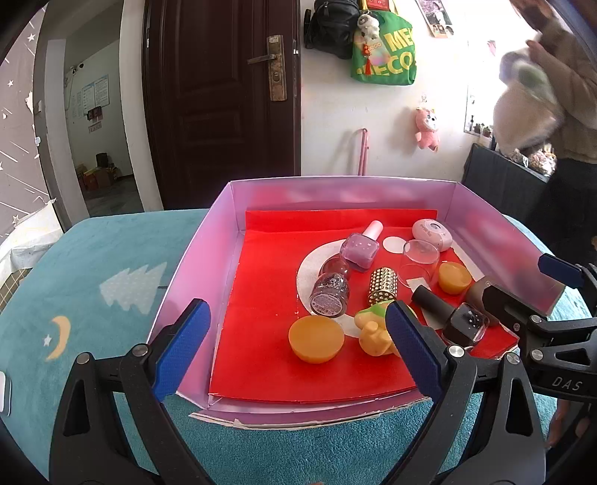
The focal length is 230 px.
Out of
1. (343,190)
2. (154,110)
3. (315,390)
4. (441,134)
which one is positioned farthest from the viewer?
(441,134)

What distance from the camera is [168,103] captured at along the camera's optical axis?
81.4 centimetres

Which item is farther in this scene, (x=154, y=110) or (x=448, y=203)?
(x=154, y=110)

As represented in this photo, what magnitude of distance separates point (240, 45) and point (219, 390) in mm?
958

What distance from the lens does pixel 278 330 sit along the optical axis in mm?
166

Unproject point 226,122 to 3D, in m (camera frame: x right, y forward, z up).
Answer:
(-0.279, 0.809, 0.463)

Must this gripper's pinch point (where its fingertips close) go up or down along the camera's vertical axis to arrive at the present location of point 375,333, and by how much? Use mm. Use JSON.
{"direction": "down", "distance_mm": 25}

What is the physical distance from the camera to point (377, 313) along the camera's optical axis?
13.9 cm

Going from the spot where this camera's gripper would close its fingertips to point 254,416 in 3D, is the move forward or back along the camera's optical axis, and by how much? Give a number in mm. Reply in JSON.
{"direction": "back", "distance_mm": 32}

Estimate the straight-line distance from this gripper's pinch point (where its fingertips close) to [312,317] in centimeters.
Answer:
3.6

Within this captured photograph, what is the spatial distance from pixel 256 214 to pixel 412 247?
0.18m

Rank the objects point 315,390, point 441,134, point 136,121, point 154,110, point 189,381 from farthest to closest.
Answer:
point 441,134 > point 136,121 > point 154,110 > point 315,390 > point 189,381

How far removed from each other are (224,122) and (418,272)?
0.88 metres

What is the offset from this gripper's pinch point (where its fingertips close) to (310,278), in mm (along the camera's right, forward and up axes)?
(13, 86, -3)

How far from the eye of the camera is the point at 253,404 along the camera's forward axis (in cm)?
11.5

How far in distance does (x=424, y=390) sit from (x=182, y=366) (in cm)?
9.3

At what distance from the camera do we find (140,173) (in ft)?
3.67

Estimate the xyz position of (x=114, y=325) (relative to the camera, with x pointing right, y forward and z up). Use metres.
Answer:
(-0.173, 0.156, -0.083)

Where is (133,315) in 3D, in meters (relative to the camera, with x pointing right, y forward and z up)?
(-0.155, 0.170, -0.073)

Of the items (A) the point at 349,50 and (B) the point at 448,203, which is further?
(A) the point at 349,50

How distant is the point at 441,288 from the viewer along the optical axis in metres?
0.19

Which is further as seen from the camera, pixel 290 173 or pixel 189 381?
pixel 290 173

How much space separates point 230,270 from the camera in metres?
0.22

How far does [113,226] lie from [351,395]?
42.1 cm

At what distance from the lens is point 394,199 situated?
272 mm

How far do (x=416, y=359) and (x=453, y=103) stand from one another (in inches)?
58.45

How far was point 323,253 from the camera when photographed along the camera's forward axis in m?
0.25
